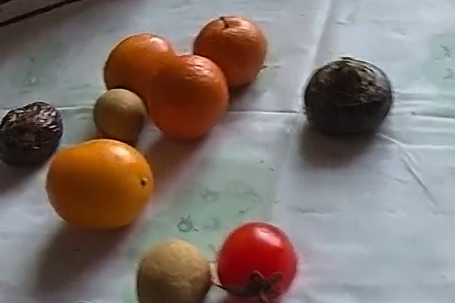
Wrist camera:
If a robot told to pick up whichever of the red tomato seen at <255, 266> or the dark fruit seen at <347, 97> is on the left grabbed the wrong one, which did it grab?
the dark fruit
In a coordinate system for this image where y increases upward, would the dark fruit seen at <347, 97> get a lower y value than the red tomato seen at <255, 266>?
no
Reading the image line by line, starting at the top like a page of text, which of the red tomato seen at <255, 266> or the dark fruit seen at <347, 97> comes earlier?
the dark fruit
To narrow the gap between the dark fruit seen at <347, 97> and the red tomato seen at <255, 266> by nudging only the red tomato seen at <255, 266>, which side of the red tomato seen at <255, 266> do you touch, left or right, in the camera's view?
left
